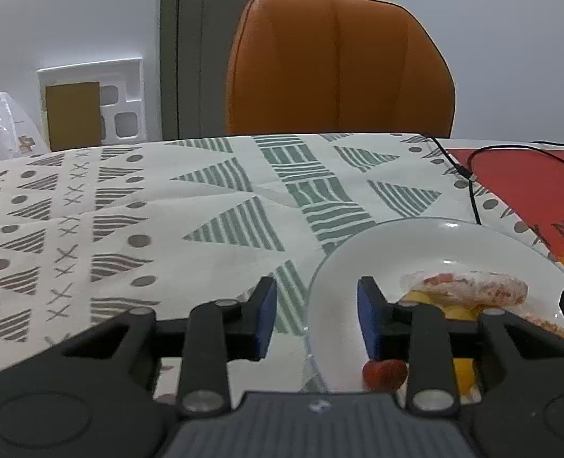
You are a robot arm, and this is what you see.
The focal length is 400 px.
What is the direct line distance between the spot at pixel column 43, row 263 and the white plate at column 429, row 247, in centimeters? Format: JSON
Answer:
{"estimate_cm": 29.8}
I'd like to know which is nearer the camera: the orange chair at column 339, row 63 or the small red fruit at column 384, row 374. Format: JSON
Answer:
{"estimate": "small red fruit"}
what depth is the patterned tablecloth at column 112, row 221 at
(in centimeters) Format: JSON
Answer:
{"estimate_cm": 31.5}
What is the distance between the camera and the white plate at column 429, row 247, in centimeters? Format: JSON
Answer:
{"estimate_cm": 28.0}
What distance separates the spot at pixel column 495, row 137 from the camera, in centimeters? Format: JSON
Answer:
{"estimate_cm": 99.4}
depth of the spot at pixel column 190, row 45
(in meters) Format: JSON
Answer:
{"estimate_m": 1.443}
